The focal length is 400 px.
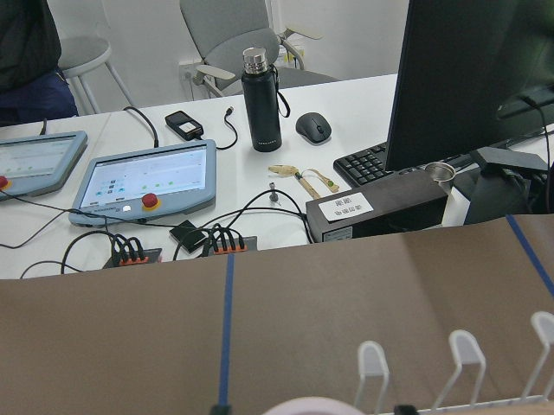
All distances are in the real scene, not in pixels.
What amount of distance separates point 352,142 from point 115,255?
0.56 m

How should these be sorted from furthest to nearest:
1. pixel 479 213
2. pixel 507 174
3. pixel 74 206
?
1. pixel 74 206
2. pixel 507 174
3. pixel 479 213

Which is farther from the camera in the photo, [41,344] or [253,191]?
[253,191]

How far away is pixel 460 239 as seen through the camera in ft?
1.81

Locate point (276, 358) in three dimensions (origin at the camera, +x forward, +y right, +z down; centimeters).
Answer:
(45.8, -0.2, 17.4)

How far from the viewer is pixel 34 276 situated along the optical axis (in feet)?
2.39

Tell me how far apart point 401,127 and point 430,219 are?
0.21 m

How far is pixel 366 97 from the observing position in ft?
3.49

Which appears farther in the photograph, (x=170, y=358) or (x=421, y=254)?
(x=421, y=254)

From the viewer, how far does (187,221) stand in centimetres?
77.1

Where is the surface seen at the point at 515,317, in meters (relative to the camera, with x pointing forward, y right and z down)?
(0.463, 0.275, 0.130)

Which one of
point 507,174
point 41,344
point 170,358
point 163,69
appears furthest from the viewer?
point 163,69

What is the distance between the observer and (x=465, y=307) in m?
0.48

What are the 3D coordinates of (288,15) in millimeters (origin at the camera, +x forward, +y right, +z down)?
(2203, 58, -1049)

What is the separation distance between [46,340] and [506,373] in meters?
0.54

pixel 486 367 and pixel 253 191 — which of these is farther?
pixel 253 191

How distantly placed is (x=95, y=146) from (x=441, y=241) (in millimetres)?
871

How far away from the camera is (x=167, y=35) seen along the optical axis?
7.171 ft

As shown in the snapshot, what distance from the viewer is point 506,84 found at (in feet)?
1.87

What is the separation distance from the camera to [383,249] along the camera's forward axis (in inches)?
21.86

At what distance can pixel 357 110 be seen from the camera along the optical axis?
40.22 inches

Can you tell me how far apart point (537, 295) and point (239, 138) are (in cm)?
70.4

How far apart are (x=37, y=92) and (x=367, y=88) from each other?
1.04m
